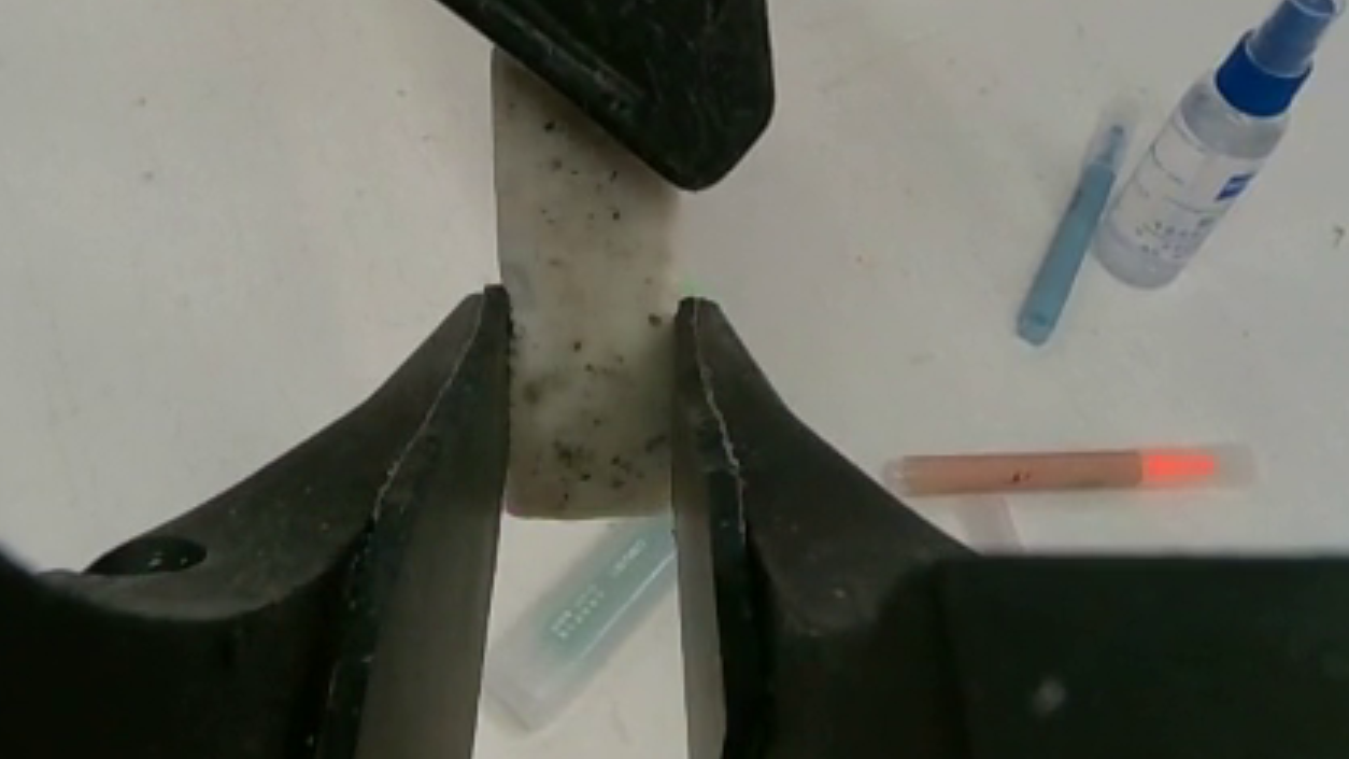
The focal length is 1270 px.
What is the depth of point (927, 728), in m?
0.043
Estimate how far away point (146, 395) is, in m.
0.388
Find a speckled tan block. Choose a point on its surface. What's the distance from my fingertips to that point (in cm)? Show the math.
Where the fingertips would meet: at (592, 331), depth ≈ 14.9 cm
Speckled tan block: at (585, 221), depth ≈ 13.7 cm
Forward = object depth - fingertip depth = 13.7 - 14.9 = -1.2 cm
Right of the fingertips ≈ 0.0 cm
Down from the fingertips ≈ -1.3 cm
Total distance = √(forward² + right² + down²) = √((-1.2)² + 0.0² + (-1.3)²) = 1.8 cm
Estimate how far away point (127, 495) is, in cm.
36.9
